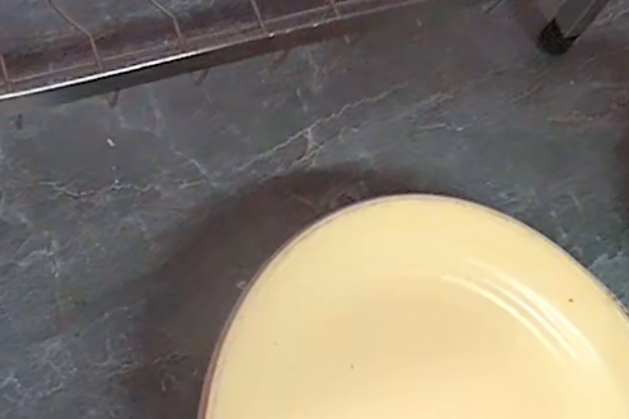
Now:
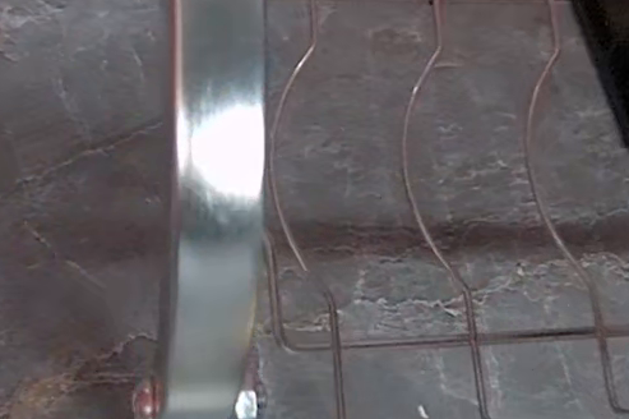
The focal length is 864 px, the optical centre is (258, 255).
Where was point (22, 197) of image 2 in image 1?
out of view
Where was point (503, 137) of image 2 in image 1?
out of view
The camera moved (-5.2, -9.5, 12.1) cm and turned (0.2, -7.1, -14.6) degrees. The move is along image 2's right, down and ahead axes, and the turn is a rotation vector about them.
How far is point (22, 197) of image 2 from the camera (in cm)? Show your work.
Same point in image 1: out of view, so can't triangulate
Depth ≈ 24.3 cm
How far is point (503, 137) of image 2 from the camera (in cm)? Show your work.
Same point in image 1: out of view, so can't triangulate
Depth ≈ 28.1 cm
